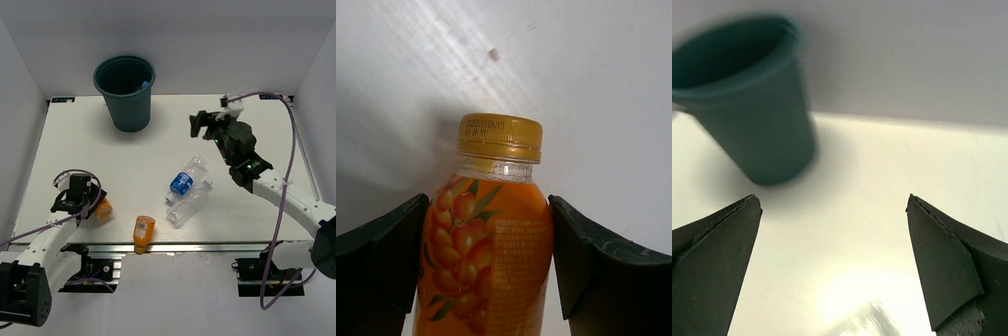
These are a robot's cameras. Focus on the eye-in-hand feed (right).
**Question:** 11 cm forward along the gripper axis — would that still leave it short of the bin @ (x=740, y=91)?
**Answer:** Yes

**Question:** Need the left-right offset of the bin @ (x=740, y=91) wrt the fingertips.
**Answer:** Just about 12.7 cm to the left.

